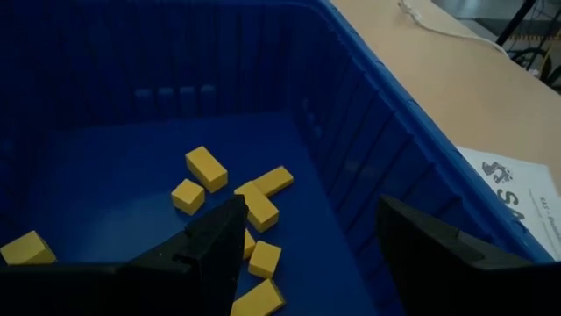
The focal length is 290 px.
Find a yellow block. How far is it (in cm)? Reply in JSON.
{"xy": [205, 167], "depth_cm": 39.7}
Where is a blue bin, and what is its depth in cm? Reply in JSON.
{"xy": [143, 80], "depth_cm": 41.8}
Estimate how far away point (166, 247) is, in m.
0.066
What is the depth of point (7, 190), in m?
0.325
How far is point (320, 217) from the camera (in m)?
0.401
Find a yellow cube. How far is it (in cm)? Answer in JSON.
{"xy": [264, 211], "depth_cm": 36.4}
